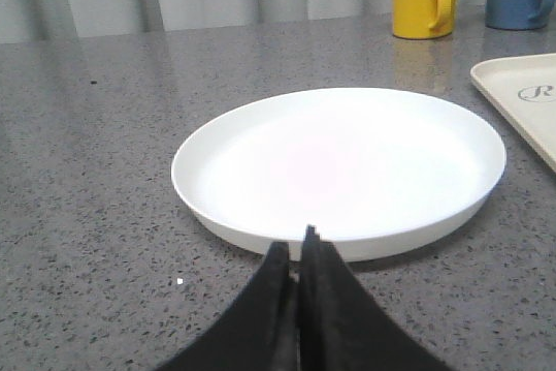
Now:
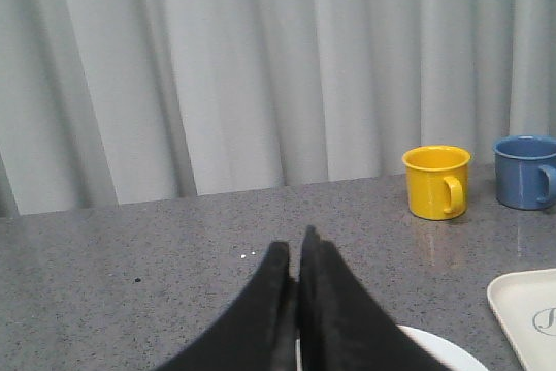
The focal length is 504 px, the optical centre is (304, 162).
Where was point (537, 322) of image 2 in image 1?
[523, 95]
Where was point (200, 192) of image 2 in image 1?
[168, 27]
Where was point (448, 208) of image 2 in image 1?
[433, 21]
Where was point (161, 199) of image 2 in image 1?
[125, 33]
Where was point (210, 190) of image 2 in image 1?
[180, 25]
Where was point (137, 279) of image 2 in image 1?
[94, 83]
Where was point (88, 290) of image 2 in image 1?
[39, 91]
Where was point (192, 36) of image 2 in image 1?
out of view
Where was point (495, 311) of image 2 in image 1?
[479, 83]
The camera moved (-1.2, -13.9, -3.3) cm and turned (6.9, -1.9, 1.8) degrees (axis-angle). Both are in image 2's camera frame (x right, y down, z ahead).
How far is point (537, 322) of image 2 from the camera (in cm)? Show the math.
In image 1: (523, 95)
Lens distortion: small
With the camera's turn undone = (523, 95) rotated by (-6.9, 1.9, -1.8) degrees = (540, 148)
Parallax in y = 148 - 322 = -174 px
Pixels from centre = 148 - 162 = -14 px
Depth = (focal length * move down - pixels from centre * move ahead) / parallax = (504 * (-13.9) - (-14) * (-3.3)) / (-174) = (-7005.6 - 46.2) / (-174) = -7051.8 / (-174) = 40.5 cm
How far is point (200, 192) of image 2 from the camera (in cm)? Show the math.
In image 1: (168, 27)
Lens distortion: small
With the camera's turn undone = (168, 27) rotated by (-6.9, 1.9, -1.8) degrees = (186, 95)
Parallax in y = 95 - 192 = -97 px
Pixels from centre = 95 - 162 = -67 px
Depth = (focal length * move down - pixels from centre * move ahead) / parallax = (504 * (-13.9) - (-67) * (-3.3)) / (-97) = (-7005.6 - 221.1) / (-97) = -7226.7 / (-97) = 74.5 cm
